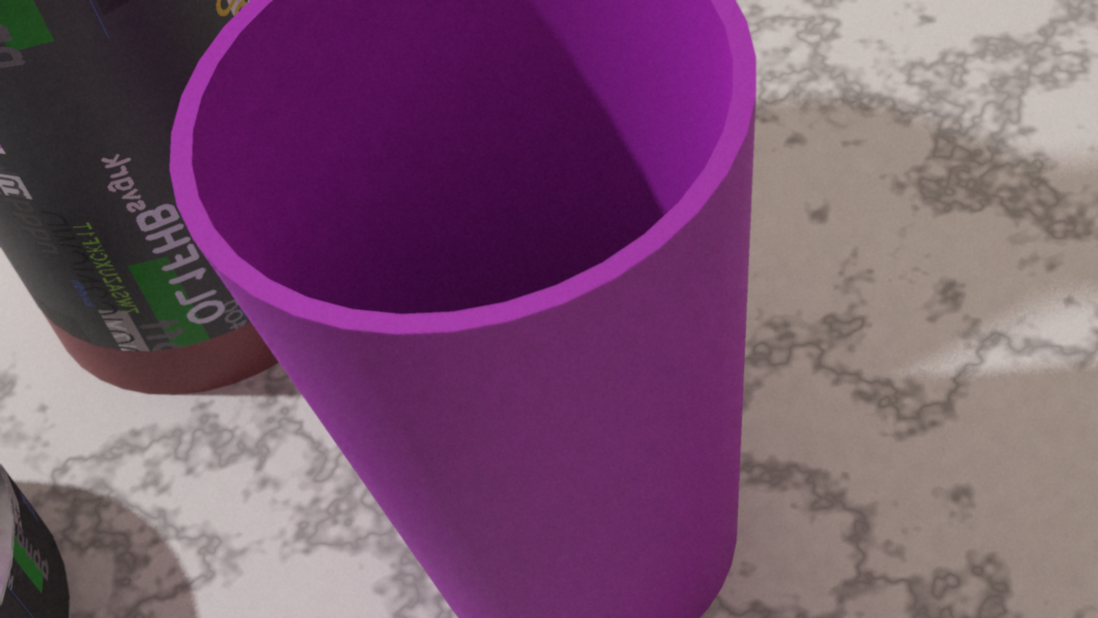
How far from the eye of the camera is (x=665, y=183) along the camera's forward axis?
0.279m

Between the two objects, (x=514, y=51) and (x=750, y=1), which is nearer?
(x=514, y=51)

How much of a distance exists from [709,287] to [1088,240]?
13.9 centimetres

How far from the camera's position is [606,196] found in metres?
0.291

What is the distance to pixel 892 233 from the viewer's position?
1.154 ft

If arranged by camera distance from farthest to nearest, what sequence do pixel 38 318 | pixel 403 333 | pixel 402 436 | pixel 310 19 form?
1. pixel 38 318
2. pixel 310 19
3. pixel 402 436
4. pixel 403 333

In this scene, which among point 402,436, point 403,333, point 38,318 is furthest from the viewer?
point 38,318

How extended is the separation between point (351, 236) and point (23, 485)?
10.8 centimetres

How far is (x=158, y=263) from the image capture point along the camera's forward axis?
0.326m

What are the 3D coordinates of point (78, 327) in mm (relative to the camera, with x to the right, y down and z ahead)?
(-91, 4, 345)

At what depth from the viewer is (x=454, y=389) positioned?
0.728 feet

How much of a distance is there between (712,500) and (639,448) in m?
0.037

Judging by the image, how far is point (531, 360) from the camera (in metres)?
0.218

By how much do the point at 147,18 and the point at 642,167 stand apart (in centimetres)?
8.4

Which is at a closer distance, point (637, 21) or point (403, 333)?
point (403, 333)

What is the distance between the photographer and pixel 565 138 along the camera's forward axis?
285 mm

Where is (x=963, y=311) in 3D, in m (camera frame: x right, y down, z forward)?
(0.078, 0.001, 0.337)

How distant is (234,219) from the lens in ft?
0.808

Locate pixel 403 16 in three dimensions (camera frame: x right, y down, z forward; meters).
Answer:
(-0.022, -0.044, 0.267)

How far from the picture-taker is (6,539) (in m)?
0.302

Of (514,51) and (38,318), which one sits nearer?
(514,51)

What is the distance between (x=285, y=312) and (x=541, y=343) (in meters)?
0.031
